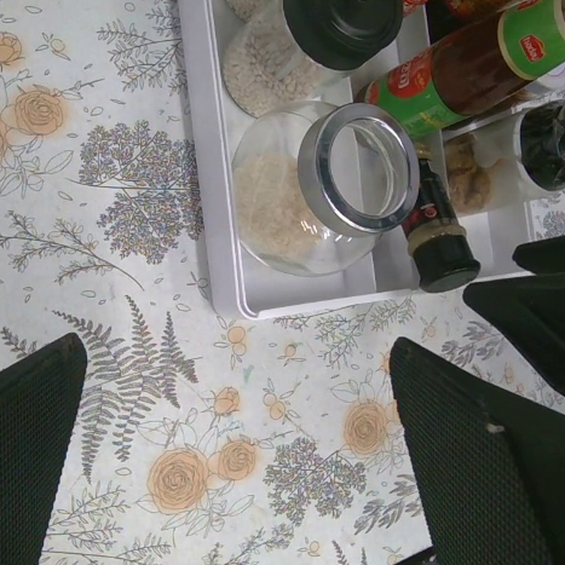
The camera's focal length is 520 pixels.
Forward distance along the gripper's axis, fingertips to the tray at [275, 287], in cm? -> 14.7cm
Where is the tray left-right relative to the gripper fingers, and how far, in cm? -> right: 2.2cm
